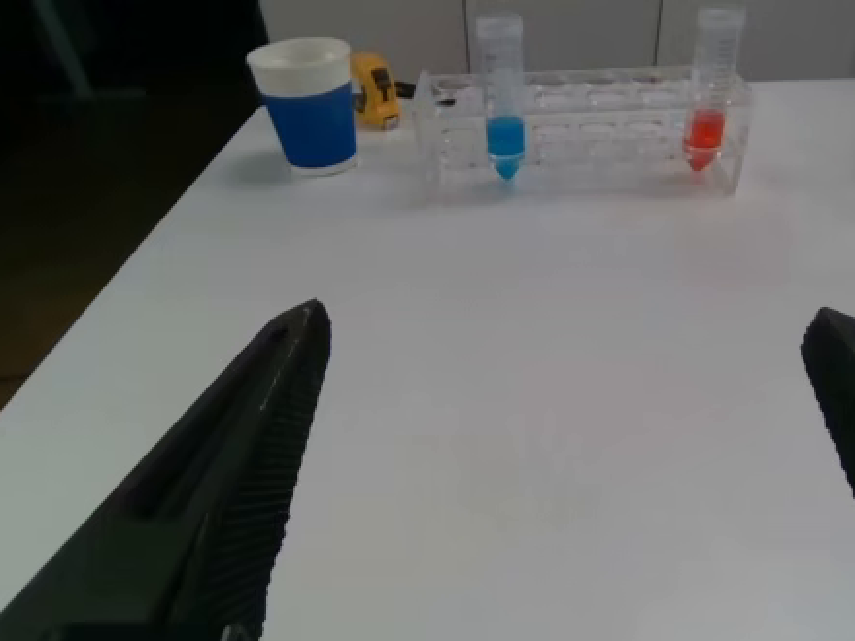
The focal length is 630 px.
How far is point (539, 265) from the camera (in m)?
0.40
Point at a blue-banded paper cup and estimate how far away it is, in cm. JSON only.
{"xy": [300, 67], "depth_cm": 45.5}
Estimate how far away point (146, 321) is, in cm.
37.4
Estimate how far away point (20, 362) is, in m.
1.52
